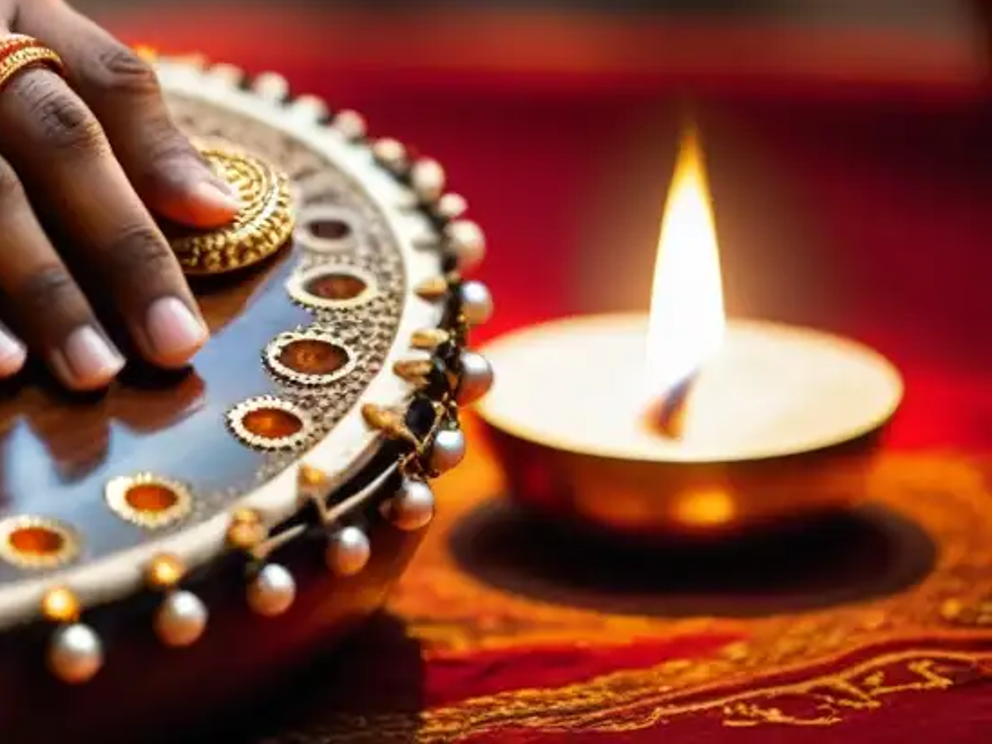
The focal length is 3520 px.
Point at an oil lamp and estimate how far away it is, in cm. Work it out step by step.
Position in the image: (685, 404)
Edge pixels: (487, 400), (896, 404)
Size in the image = √((896 - 487)² + (404 - 400)²) = 409 px
Actual size ≈ 8.5 cm
Distance from the camera = focal length · actual size / size in the image = 3520 · 8.5 / 409 = 73.2 cm
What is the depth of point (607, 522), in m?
0.712
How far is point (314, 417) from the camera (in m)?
0.634
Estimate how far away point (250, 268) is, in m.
0.682
